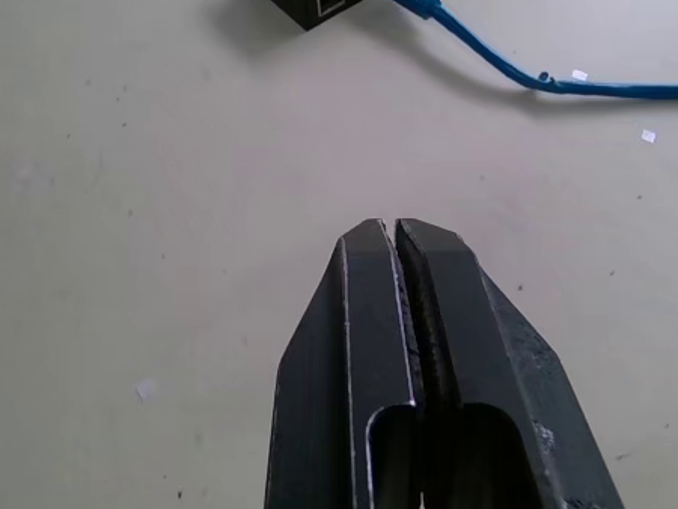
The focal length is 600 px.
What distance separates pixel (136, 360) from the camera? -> approximately 0.182 metres
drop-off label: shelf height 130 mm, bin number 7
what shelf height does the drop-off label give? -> the label gives a shelf height of 130 mm.
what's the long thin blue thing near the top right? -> it looks like a blue cable.
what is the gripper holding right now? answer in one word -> nothing
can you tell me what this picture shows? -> a black two-fingered gripper points over a pale, speckled surface, with a blue cable and part of a black object at the top.
